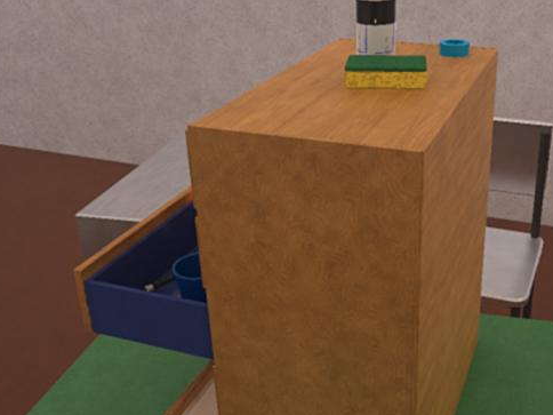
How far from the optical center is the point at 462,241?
1003mm

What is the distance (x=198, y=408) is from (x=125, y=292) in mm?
250

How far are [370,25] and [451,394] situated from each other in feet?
1.963

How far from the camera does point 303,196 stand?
781 mm

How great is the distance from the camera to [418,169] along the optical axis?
27.76 inches

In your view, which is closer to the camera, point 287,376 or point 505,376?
point 287,376

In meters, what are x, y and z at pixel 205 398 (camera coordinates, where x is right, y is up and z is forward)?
(-0.112, -0.302, 1.132)

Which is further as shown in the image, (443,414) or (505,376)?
(505,376)

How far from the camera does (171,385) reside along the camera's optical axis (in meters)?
1.295

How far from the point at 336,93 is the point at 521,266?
135.1 cm

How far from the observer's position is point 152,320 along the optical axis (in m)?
0.990

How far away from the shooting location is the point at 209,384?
1.146 m

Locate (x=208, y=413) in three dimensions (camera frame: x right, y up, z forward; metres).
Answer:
(-0.108, -0.331, 1.150)

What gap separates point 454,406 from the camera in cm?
114.9

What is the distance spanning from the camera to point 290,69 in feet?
3.368

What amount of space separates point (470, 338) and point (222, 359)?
510 mm
